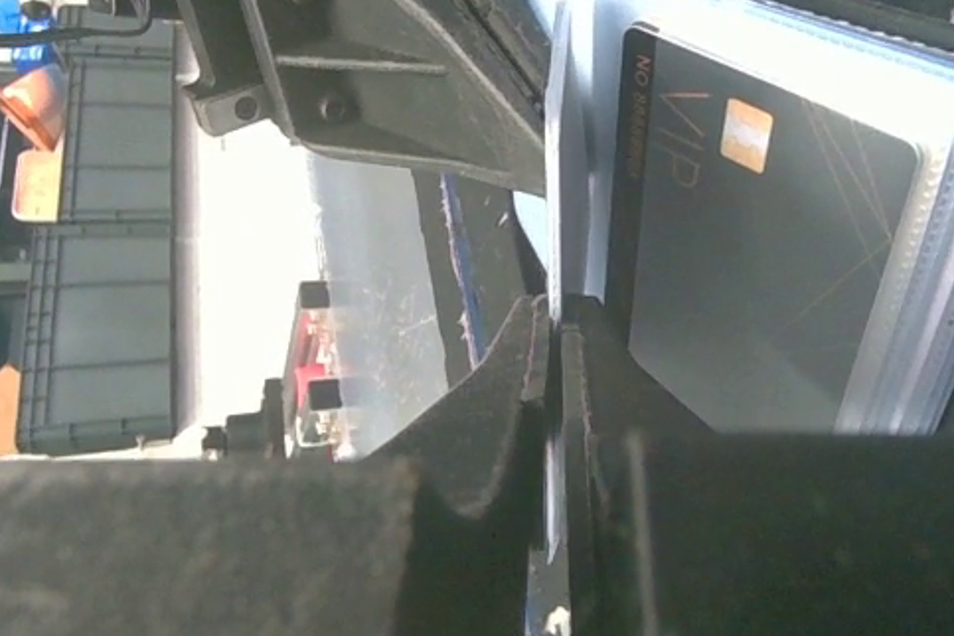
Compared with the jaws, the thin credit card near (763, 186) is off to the right.
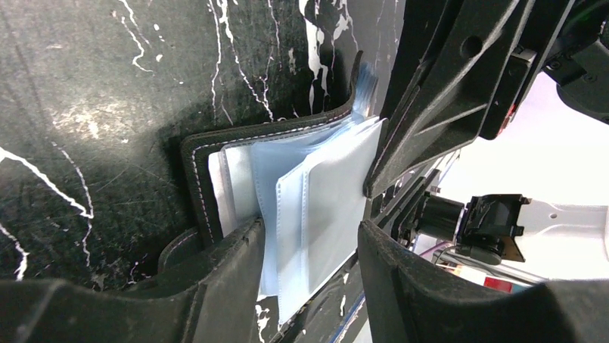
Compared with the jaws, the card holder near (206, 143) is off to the left.
